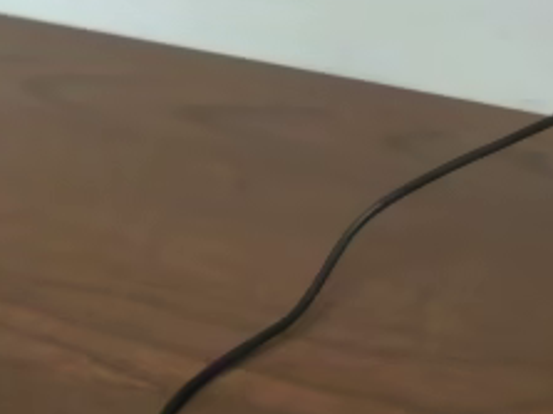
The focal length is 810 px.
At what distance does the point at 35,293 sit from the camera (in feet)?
1.21

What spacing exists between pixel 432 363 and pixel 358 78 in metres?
0.31

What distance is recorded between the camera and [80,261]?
1.282 ft

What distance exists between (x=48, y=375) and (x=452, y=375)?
17.2 centimetres

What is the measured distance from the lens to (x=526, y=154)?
1.778ft

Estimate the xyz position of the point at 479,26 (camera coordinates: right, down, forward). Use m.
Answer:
(0.147, -0.130, 0.580)

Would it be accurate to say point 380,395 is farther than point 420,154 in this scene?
No

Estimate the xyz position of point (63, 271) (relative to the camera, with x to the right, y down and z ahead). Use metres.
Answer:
(-0.100, 0.031, 0.384)

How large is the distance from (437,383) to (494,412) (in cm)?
2.7

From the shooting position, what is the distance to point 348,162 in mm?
505

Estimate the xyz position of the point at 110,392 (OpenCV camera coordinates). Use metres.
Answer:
(-0.066, 0.075, 0.323)

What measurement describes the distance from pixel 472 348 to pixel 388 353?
0.04 m

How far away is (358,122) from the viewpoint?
555 millimetres

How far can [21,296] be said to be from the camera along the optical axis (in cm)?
36.5

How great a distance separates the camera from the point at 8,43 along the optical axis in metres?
0.59

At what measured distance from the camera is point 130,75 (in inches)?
22.48

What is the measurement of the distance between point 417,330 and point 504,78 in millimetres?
289

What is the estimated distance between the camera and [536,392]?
0.35 meters

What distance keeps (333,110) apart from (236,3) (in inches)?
4.43
